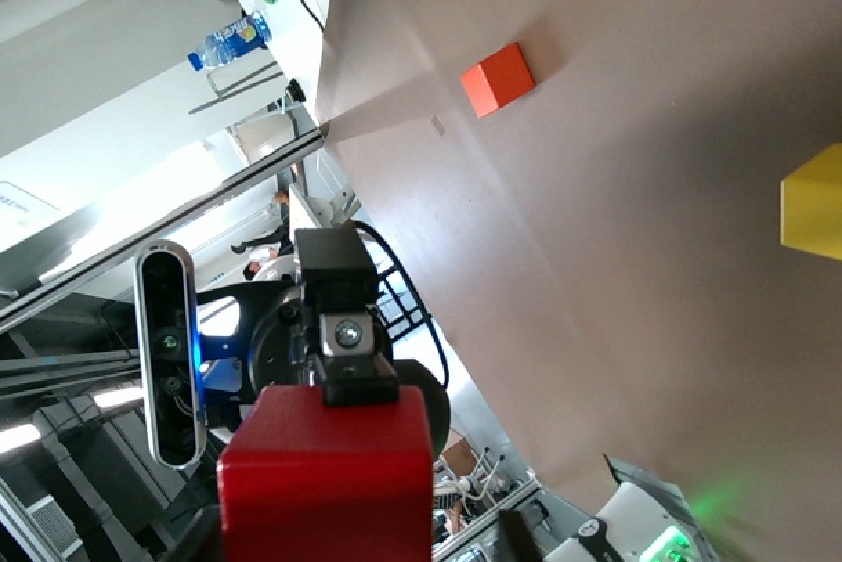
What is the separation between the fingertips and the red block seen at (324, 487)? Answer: 46 mm
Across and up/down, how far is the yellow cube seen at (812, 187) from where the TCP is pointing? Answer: right 252 mm and up 128 mm
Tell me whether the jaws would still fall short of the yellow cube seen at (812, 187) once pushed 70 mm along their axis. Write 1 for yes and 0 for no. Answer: 1
